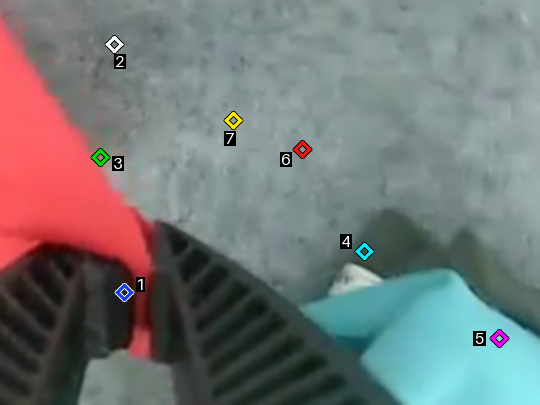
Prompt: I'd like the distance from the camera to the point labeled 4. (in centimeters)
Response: 24.5

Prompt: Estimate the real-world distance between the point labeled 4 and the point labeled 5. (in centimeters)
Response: 5.3

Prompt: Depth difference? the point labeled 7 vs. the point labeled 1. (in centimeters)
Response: 10.1

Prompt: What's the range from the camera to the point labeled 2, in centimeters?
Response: 21.6

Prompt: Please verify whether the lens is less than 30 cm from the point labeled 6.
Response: yep

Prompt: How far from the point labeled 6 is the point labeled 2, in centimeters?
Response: 5.7

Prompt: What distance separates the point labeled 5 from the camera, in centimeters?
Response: 20.0

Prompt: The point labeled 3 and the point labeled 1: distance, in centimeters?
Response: 9.8

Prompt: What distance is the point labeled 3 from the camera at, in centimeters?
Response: 22.1

